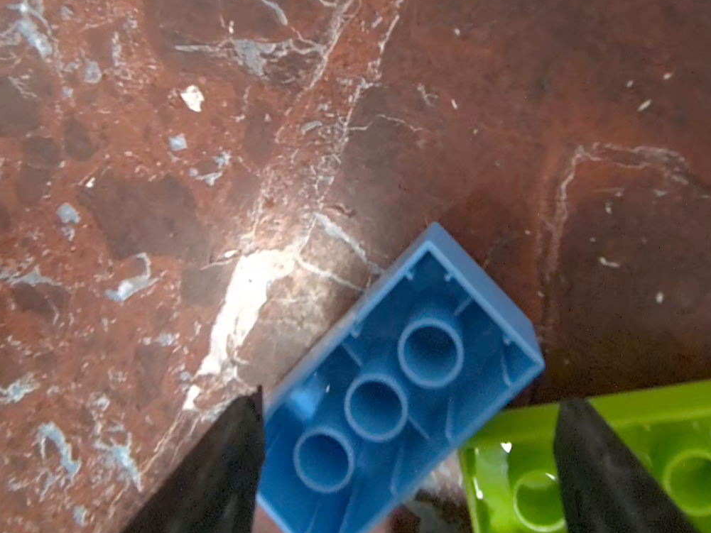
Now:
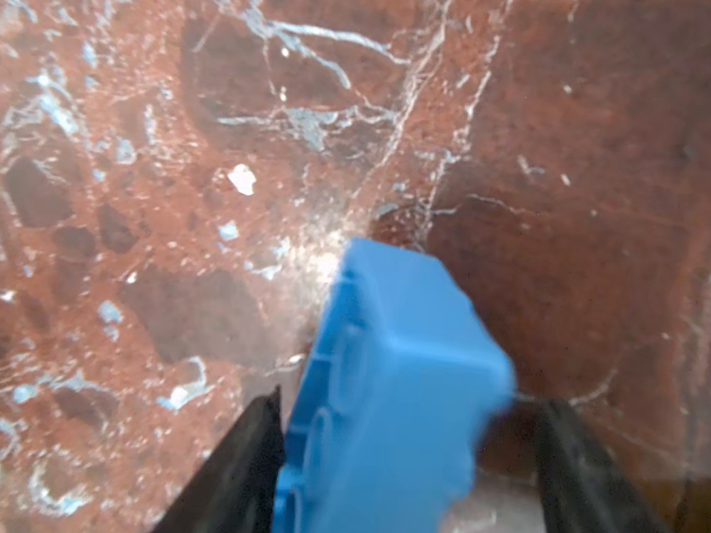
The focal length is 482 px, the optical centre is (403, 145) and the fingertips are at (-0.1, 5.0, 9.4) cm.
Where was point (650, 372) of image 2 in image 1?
[516, 263]
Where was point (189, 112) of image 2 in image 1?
[150, 39]
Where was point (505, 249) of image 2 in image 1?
[405, 160]
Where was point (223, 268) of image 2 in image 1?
[171, 175]
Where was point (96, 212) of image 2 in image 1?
[62, 124]
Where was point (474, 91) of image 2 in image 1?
[385, 31]
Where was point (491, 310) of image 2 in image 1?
[393, 211]
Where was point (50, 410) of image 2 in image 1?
[5, 304]
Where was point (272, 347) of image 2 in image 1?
[209, 244]
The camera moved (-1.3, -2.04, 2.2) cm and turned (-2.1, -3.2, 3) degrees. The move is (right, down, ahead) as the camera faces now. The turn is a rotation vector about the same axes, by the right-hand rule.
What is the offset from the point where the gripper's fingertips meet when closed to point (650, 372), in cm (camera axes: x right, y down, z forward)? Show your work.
Same point in image 1: (516, 263)
Lens distortion: small
With the camera's turn undone = (516, 263) rotated by (2.1, 3.2, -3) degrees = (549, 239)
Shift in y = 239 - 372 = -133 px
Pixels from centre = 239 - 145 = 94 px
Depth = (focal length * move down - pixels from centre * move ahead) / shift = (482 * (-2.04) - 94 * 2.2) / (-133) = (-983.28 - 206.8) / (-133) = -1190.08 / (-133) = 8.9 cm
Right of the camera ≈ 4.6 cm
Down from the camera ≈ 4.0 cm
Offset = (right, down, depth) - fingertips = (4.6, 4.0, 8.9) - (-0.1, 5.0, 9.4) = (4.7, -1.0, -0.5) cm
Between the fingers? maybe
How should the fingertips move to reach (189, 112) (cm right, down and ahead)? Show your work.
Same point in image 1: (150, 39)
Lens distortion: small
With the camera's turn undone = (150, 39) rotated by (2.1, 3.2, -3) degrees = (176, 36)
Shift in y = 36 - 112 = -76 px
Pixels from centre = 36 - 145 = -109 px
Depth = (focal length * move down - pixels from centre * move ahead) / shift = (482 * (-2.04) - (-109) * 2.2) / (-76) = (-983.28 - (-239.8)) / (-76) = -743.48 / (-76) = 9.8 cm
Right of the camera = (x - centre x) * depth / focal length = (189 - 403) * 9.8 / 482 = -4.4 cm
Down from the camera = (y - centre y) * depth / focal length = (112 - 145) * 9.8 / 482 = -0.7 cm
Offset = (right, down, depth) - fingertips = (-4.4, -0.7, 9.8) - (-0.1, 5.0, 9.4) = (-4.3, -5.7, 0.4) cm
Between the fingers? no
